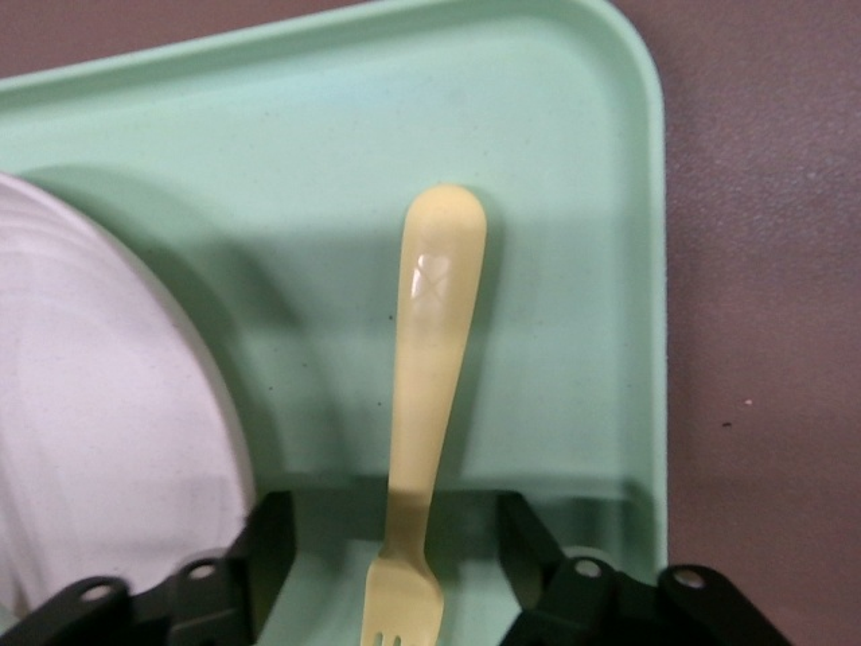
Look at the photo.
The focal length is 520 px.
Input: How should I move — left/right, up/down — so the gripper aims at the fork in inches? Roughly is fine. Number only. Positive means left and up.
Output: (-1, +3)
